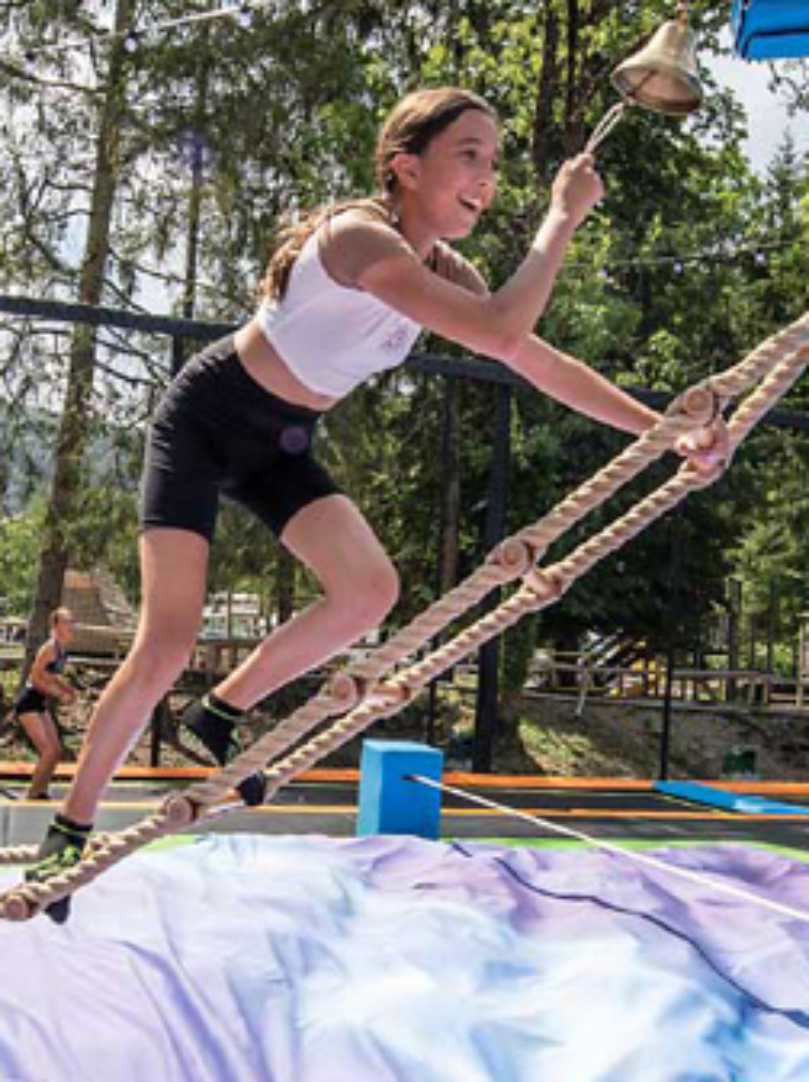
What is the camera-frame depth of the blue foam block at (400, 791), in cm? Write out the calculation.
Opposite edges: (400, 741), (400, 835)
Actual size parallel to the image plane ≈ 23.2 cm
Apparent size = 835 - 741 = 94 px
Focal length ≈ 1320 px
Depth = focal length · actual size / apparent size = 1320 · 23.2 / 94 = 325.8 cm
